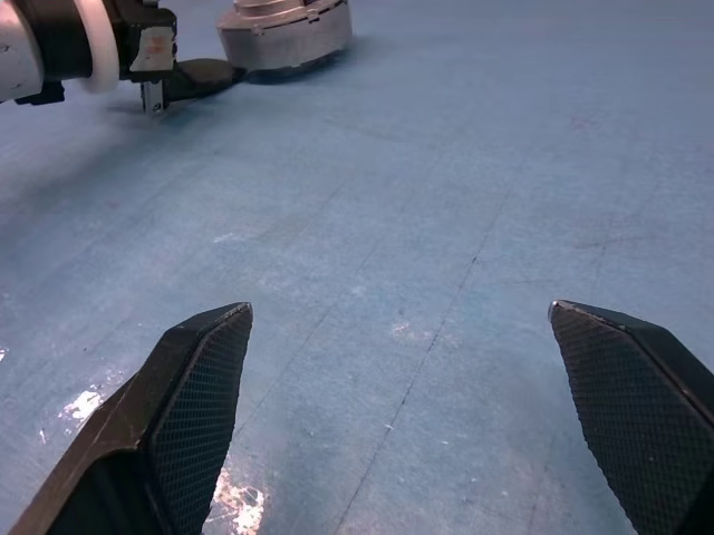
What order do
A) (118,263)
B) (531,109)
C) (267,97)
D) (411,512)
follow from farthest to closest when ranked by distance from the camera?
(267,97), (531,109), (118,263), (411,512)

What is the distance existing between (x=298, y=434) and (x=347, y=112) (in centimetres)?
19.5

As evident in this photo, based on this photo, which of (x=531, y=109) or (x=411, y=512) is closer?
(x=411, y=512)

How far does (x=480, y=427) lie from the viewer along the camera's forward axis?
0.111 metres

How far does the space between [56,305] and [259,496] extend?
123 millimetres

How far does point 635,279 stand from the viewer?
0.139 meters

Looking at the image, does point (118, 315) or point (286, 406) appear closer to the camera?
point (286, 406)

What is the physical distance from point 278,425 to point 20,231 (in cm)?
18.7

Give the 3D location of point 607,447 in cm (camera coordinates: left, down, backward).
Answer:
(-4.7, 3.3, -8.1)

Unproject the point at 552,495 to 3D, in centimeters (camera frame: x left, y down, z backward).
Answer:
(-4.4, 5.1, -9.7)

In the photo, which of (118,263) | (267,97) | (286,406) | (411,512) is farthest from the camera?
(267,97)

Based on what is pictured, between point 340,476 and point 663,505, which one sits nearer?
point 663,505

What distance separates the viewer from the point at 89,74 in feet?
0.782

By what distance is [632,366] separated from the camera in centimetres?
7.3

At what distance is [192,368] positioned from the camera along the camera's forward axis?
7.0cm

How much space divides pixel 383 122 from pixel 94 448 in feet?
0.709

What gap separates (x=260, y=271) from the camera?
6.69 inches

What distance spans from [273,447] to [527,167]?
0.500ft

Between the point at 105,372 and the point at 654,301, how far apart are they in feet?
0.575

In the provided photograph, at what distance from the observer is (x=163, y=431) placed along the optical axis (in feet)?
0.202

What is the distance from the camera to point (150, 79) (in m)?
0.263

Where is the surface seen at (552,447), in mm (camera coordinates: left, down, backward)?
(-48, 43, -104)

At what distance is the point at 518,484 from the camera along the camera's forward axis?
0.100m
